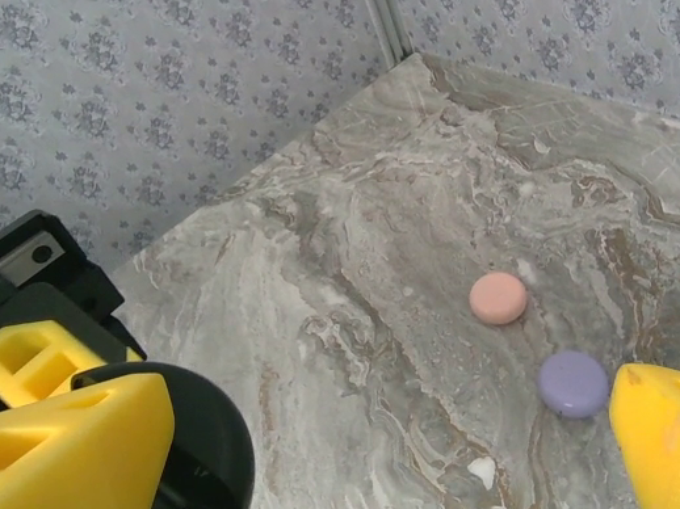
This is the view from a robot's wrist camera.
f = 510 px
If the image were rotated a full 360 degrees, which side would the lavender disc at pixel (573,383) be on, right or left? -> right
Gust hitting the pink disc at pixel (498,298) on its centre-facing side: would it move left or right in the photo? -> right
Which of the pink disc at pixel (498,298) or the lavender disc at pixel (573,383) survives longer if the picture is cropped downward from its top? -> the lavender disc
